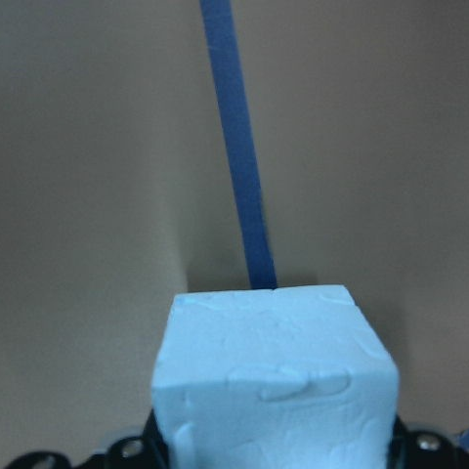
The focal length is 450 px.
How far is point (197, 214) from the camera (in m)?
0.172
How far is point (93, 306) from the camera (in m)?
0.184
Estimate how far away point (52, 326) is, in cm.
18.7
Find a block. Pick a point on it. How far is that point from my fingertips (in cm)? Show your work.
Where the fingertips would meet: at (265, 399), depth ≈ 16.0 cm
Block: at (278, 378), depth ≈ 11.8 cm
Ahead = object depth - fingertip depth = 11.8 - 16.0 = -4.2 cm
Right of the fingertips ≈ 0.0 cm
Down from the fingertips ≈ -2.1 cm
Distance = sqrt(ahead^2 + right^2 + down^2) = sqrt((-4.2)^2 + 0.0^2 + (-2.1)^2) = 4.7 cm
